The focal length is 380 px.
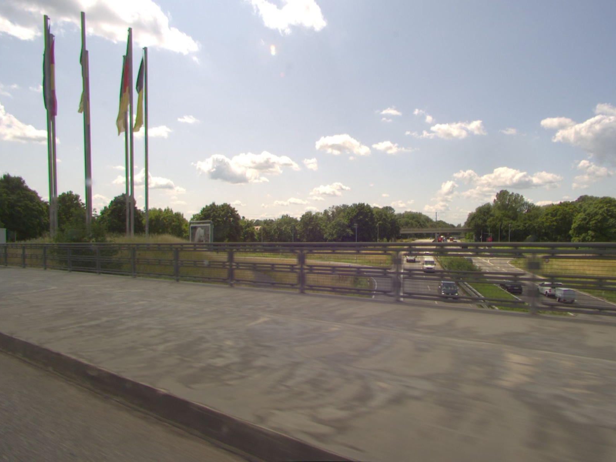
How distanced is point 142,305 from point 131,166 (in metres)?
32.3

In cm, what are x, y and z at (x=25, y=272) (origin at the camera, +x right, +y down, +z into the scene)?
(-1030, 146, 1421)

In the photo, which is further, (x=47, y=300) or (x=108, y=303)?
(x=47, y=300)

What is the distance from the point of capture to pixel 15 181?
71487 millimetres

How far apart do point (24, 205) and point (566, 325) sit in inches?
3177

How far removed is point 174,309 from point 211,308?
0.66 metres

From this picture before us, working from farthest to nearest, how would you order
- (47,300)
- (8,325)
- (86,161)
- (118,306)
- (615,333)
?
(86,161) > (615,333) > (47,300) > (118,306) > (8,325)

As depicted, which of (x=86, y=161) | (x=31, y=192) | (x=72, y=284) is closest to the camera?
(x=72, y=284)

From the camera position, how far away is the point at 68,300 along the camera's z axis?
8048mm

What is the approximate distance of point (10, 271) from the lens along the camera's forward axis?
1435 cm

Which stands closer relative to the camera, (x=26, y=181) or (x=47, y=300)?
(x=47, y=300)

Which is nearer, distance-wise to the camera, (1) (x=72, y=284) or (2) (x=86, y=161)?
(1) (x=72, y=284)

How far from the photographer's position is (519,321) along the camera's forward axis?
25331 millimetres

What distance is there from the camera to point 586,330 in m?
29.2

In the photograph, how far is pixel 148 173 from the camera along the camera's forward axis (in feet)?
129

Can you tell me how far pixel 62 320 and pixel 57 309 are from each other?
1.20 meters

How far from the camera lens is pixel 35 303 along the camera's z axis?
309 inches

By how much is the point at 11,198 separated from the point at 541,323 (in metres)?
81.0

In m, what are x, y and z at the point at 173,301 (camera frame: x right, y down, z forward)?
(-2.64, 1.34, 7.55)

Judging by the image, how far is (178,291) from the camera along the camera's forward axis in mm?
8831

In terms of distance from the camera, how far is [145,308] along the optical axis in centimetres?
683

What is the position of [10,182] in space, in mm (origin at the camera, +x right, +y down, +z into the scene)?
(-54380, -8441, 71711)

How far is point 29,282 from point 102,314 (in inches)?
266
